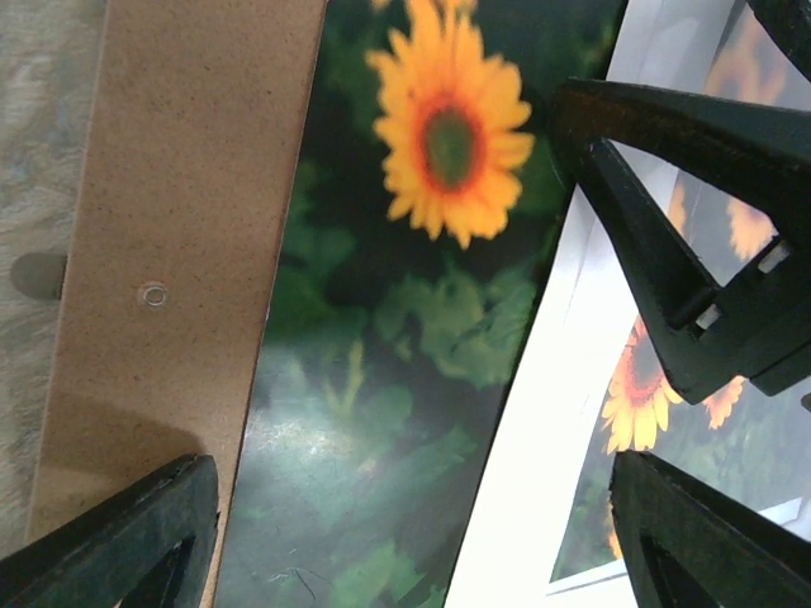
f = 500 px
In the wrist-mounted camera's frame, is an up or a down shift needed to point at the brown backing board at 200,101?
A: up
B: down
A: up
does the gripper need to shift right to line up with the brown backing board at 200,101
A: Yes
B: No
B: No
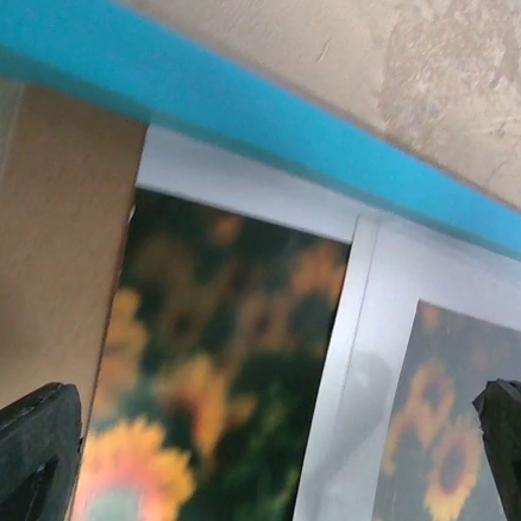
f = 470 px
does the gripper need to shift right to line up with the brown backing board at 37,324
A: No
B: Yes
A: No
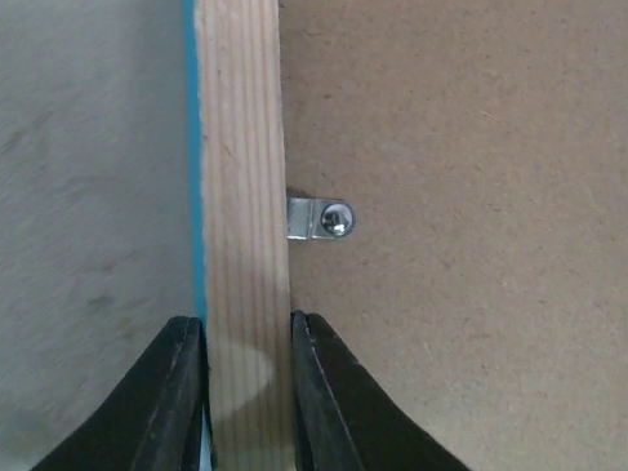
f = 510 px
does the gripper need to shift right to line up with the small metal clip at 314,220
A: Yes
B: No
A: Yes
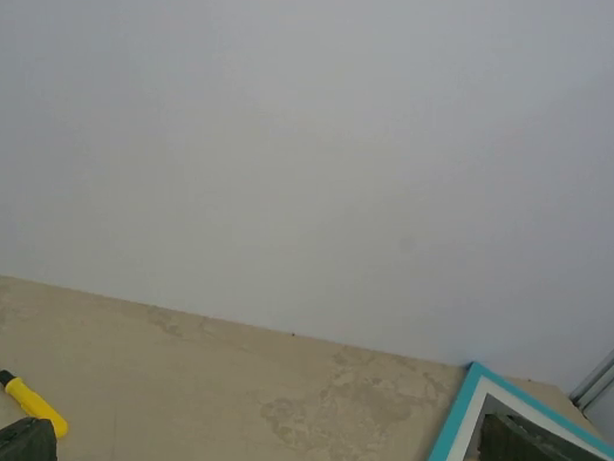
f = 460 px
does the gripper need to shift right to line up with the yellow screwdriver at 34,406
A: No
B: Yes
A: No
